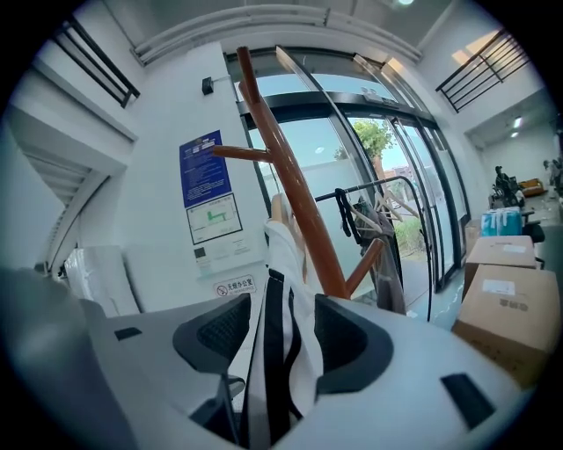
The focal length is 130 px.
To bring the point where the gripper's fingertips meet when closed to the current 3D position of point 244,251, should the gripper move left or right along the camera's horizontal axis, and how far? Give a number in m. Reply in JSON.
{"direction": "left", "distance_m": 0.186}

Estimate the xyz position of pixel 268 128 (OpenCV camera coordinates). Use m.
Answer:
(-0.018, -0.132, 0.154)

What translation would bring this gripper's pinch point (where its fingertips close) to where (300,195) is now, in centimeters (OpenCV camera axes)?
(2.8, -9.0, 4.5)

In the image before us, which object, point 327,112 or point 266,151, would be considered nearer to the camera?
point 266,151

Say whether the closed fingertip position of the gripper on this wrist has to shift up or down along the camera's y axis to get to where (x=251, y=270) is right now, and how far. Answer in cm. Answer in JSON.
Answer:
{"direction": "down", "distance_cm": 17.8}

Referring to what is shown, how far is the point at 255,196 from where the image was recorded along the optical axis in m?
0.683

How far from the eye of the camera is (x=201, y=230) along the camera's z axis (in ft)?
2.139

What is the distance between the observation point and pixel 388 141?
3.783 feet

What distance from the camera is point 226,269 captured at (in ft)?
2.127

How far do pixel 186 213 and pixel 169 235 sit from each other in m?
0.181

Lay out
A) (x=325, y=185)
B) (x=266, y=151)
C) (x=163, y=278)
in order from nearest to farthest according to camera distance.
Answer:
(x=266, y=151) → (x=163, y=278) → (x=325, y=185)

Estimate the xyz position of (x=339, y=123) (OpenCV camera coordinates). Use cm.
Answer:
(56.4, -102.6, 105.7)

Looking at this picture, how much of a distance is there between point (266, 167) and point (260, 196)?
506mm

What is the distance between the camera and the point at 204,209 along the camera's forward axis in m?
0.659

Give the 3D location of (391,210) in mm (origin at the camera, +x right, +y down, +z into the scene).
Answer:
(540, -82, 542)

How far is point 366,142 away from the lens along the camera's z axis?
3.686 ft

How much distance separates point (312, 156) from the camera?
1.122m

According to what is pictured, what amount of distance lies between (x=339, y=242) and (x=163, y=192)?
1.316 meters

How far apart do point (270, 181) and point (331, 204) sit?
1.743ft

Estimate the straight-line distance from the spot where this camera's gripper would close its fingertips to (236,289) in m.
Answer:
0.695

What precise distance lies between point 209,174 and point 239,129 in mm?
344

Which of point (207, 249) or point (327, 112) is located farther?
point (327, 112)

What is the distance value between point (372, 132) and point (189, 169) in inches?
71.18

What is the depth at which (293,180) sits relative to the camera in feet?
0.494

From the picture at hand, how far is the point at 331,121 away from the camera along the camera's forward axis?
114.5cm

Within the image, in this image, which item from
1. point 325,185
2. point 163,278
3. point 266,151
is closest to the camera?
point 266,151

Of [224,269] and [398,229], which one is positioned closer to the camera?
[224,269]
